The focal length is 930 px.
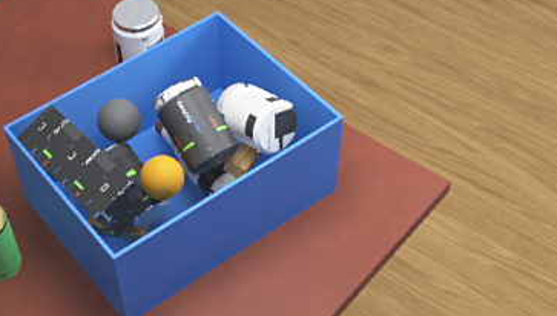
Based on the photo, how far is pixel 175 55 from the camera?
1.503 meters

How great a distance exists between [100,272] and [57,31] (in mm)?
612

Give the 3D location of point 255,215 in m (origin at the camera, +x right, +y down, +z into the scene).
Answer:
(-0.034, 0.085, 1.376)

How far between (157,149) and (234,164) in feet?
0.606

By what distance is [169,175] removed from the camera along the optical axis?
1.327 metres

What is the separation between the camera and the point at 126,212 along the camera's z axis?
1268mm

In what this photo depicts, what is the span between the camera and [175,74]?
1.532 metres

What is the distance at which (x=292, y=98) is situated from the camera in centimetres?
145.1

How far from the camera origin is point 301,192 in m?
1.427

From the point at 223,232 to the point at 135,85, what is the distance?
302mm

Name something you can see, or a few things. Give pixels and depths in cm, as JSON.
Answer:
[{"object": "jar", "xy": [195, 126], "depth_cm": 135.0}, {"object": "ball", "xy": [118, 120], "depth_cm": 136.8}]

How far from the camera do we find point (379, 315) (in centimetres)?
240.3

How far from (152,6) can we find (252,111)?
1.168 feet

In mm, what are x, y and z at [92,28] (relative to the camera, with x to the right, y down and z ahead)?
(-349, -245, 1737)

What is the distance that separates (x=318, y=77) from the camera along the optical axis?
295.5 cm
